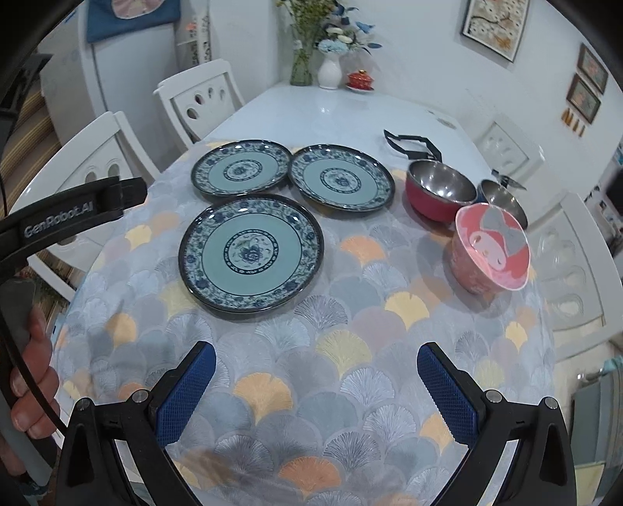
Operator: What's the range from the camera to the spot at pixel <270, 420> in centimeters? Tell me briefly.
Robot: Around 17.2 centimeters.
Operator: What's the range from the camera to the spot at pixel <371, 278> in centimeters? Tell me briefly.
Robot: Around 25.3 centimeters.
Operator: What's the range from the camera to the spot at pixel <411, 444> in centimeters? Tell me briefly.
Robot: Around 15.8 centimeters.
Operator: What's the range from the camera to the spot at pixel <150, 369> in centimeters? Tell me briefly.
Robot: Around 18.7 centimeters.
